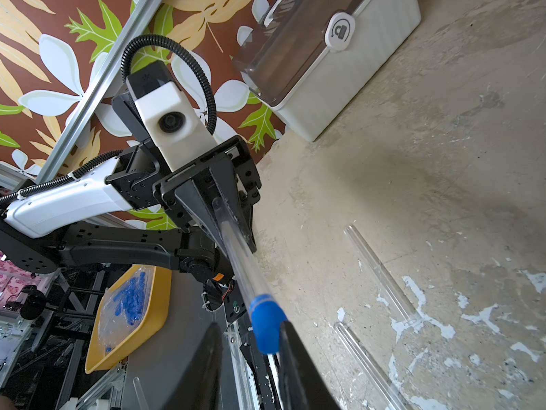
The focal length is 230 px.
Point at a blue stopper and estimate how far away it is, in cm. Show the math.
Pixel: (268, 315)
Edges: (252, 327), (286, 320)
Span in the image = √((286 - 252)² + (327 - 320)²) = 35 px
Real span ≈ 1.4 cm
Distance = focal length · real span / span in the image = 230 · 1.4 / 35 = 9.2 cm
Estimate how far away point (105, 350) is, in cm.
71.7
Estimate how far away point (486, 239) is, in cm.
25.5
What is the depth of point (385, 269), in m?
0.31
